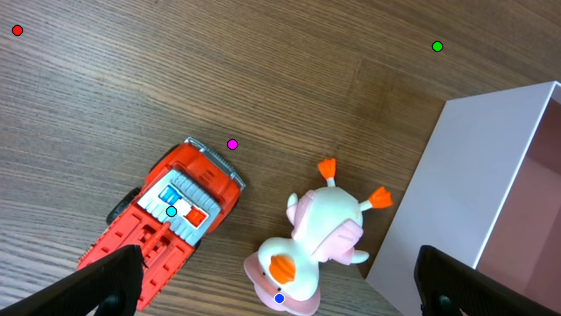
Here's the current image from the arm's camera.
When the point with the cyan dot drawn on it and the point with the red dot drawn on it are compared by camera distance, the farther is the point with the red dot drawn on it.
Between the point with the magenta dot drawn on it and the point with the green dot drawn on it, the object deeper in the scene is the point with the green dot drawn on it.
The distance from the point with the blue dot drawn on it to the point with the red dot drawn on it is 260 millimeters.
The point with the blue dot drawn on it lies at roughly 199 millimeters from the camera.
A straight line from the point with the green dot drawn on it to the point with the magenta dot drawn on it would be 217 millimeters long.
